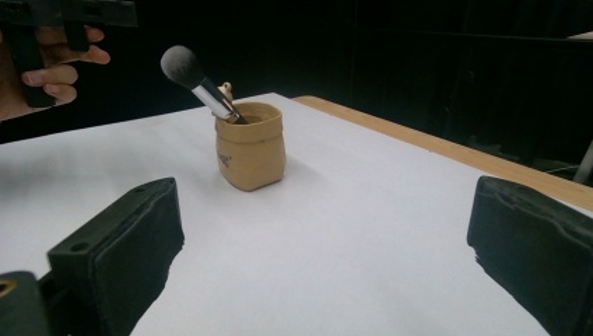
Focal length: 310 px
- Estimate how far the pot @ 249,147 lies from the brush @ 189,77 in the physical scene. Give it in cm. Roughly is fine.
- 9 cm.
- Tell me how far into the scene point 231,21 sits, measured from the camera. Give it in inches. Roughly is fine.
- 40 in.
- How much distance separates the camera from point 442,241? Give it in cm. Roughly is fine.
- 26 cm.
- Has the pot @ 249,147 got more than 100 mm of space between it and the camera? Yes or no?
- Yes.
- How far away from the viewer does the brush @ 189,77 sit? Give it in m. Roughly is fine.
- 0.27 m.
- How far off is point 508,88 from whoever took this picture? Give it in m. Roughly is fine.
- 1.74 m.
